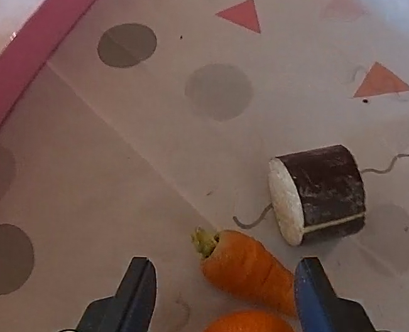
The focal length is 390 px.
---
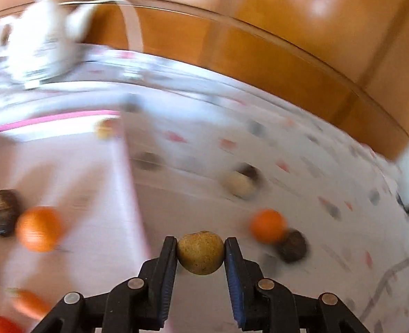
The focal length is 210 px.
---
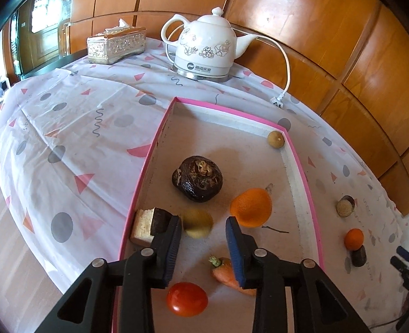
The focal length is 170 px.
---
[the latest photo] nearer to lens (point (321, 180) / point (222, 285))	point (222, 285)
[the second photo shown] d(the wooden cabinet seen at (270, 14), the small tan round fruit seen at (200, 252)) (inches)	18.2
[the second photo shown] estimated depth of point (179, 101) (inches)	13.1
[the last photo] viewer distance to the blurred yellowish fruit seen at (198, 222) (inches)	4.9
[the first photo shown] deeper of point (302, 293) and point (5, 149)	point (5, 149)
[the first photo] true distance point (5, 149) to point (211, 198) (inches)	3.9
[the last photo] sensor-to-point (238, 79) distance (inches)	16.5
